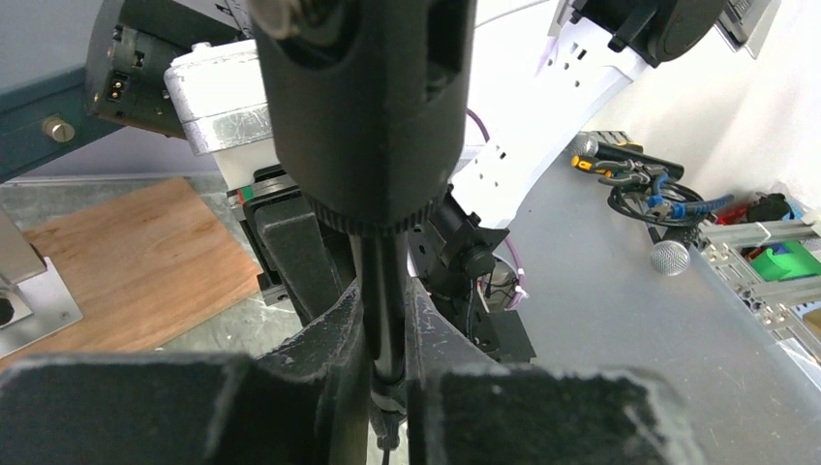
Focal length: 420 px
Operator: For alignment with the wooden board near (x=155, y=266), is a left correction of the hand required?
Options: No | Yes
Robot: Yes
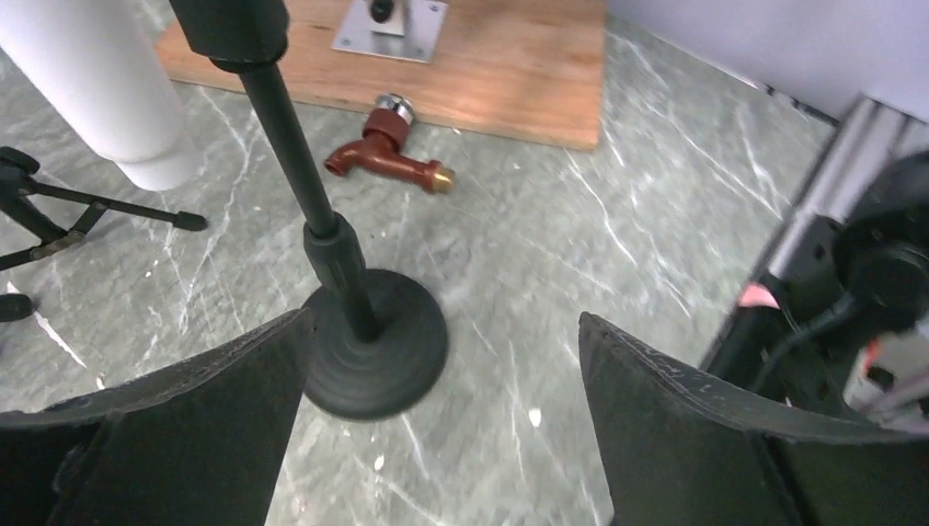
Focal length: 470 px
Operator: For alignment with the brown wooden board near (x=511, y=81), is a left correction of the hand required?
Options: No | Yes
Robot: No
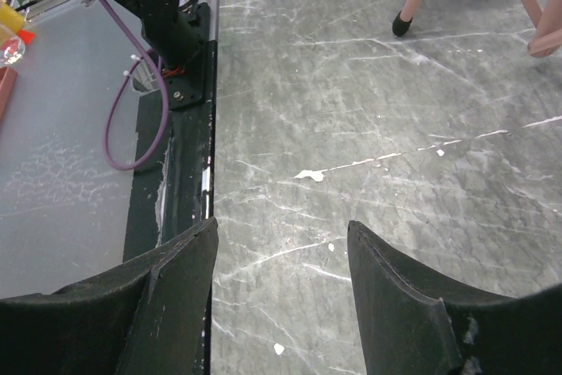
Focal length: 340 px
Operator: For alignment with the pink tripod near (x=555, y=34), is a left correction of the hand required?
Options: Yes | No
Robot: No
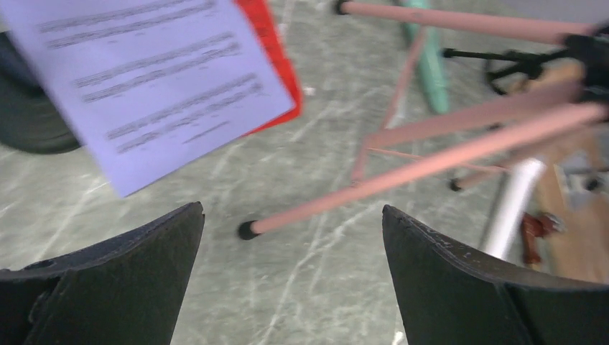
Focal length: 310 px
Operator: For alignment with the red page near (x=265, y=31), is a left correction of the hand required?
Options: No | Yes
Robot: Yes
